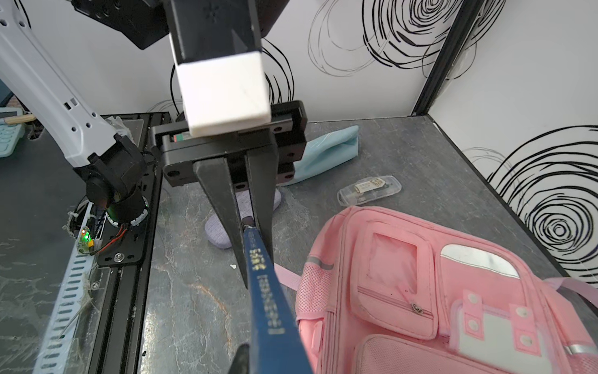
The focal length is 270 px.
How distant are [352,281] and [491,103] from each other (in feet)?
1.911

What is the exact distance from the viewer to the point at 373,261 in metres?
0.411

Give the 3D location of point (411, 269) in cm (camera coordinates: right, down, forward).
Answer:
(16.2, 11.4, 41.6)

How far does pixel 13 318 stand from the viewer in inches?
13.16

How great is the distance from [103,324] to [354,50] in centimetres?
74.3

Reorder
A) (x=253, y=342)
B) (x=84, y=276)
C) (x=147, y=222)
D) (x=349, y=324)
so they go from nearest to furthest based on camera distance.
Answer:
(x=253, y=342) → (x=349, y=324) → (x=84, y=276) → (x=147, y=222)

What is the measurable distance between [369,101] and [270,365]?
2.742 ft

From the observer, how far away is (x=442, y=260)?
0.430 m

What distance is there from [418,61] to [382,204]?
0.427m

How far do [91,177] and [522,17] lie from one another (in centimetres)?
86.5

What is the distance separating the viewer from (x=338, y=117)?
833 mm

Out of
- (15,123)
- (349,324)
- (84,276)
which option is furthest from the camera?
(15,123)

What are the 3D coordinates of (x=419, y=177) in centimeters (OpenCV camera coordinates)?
(26.5, -1.9, 64.9)

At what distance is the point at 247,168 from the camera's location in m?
0.166

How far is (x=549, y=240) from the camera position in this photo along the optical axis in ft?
1.928

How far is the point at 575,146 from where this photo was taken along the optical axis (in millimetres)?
557

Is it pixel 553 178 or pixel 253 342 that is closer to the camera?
pixel 253 342

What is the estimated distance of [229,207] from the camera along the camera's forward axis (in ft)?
0.521

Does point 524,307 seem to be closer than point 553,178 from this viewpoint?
Yes

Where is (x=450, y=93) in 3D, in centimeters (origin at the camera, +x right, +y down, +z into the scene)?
(40.9, -23.9, 81.2)

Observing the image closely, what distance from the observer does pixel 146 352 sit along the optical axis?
13.43 inches

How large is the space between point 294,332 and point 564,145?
2.334 feet
